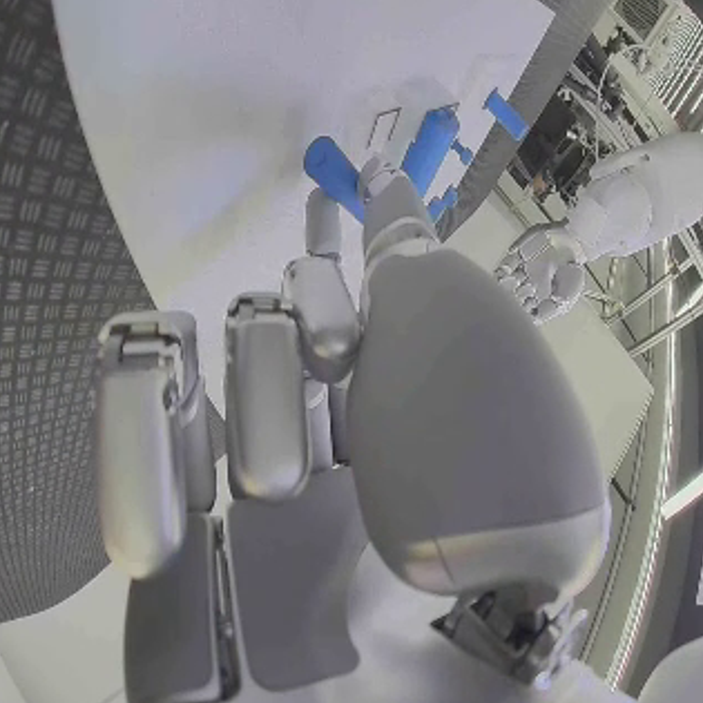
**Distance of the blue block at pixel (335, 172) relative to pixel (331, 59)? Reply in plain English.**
Just about 1.5 in.

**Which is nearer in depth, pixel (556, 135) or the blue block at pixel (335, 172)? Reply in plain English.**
The blue block at pixel (335, 172) is closer.

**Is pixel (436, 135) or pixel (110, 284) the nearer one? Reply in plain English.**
It's pixel (110, 284).

